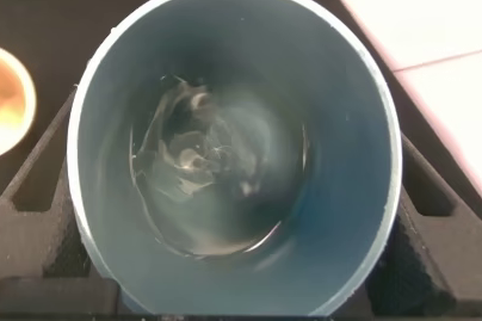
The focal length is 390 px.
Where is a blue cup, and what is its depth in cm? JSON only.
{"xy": [229, 34], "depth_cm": 10.0}
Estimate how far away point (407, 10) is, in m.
0.431
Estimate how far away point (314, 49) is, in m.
0.090
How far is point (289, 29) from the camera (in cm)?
9.0
